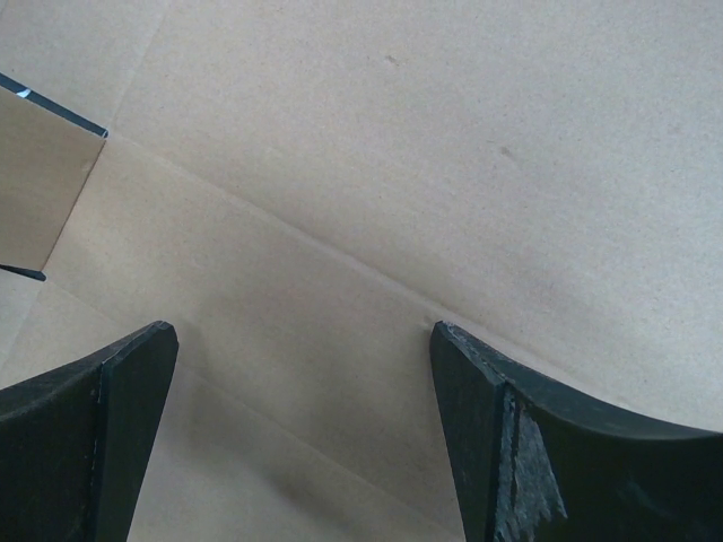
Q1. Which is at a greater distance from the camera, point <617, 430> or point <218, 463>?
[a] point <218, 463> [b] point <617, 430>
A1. [a]

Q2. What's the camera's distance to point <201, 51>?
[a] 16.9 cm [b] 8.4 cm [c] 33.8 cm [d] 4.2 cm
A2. [a]

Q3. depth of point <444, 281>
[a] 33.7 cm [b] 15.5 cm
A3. [b]

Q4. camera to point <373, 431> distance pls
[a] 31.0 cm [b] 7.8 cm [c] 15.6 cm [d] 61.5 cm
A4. [c]

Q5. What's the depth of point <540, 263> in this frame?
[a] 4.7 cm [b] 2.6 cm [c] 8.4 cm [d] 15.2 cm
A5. [d]

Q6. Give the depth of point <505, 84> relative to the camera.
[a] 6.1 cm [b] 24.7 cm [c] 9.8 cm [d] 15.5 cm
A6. [d]

